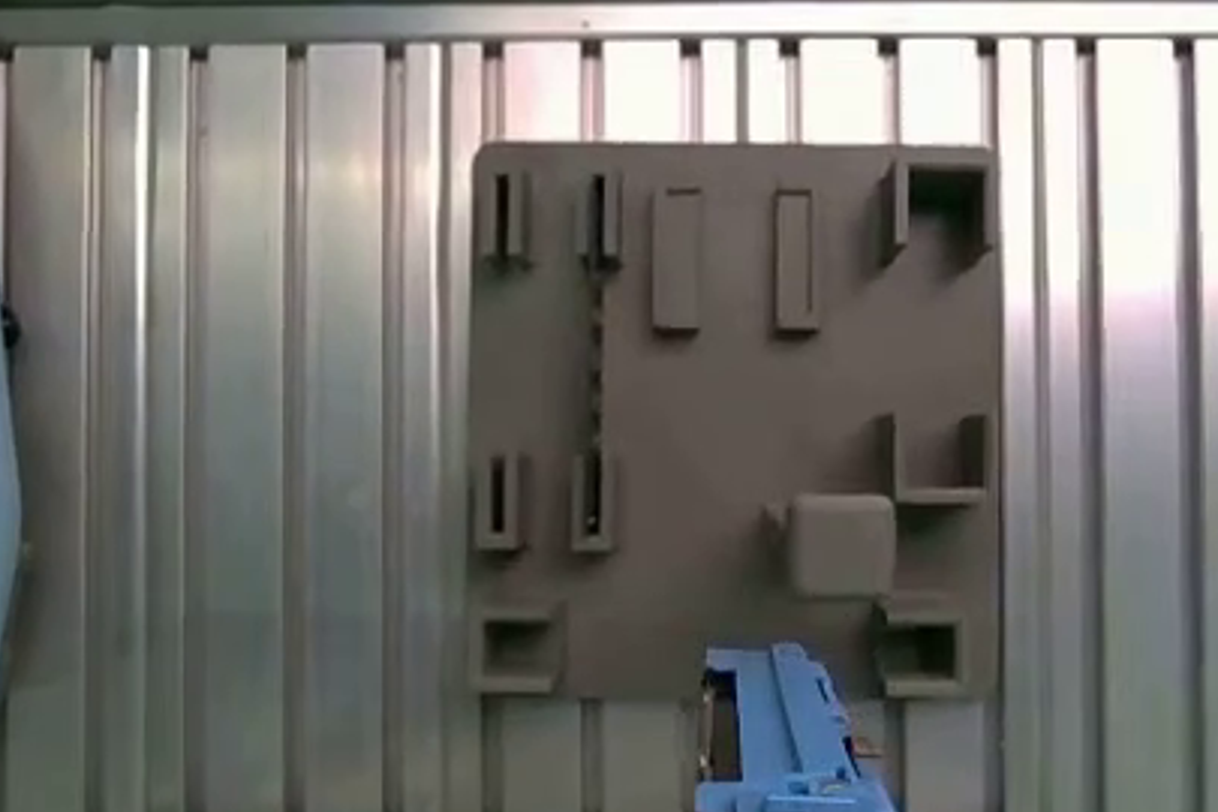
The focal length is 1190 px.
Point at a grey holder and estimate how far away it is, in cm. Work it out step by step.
Location: (735, 347)
Opposite edges: (470, 421), (996, 421)
Size in the image = 996 − 470 = 526 px
True size ≈ 19.9 cm
Depth = focal length × true size ÷ size in the image = 1190 × 19.9 ÷ 526 = 45.0 cm
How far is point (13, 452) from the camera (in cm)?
43.4
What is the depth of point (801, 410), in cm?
46.0
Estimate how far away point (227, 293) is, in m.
0.470
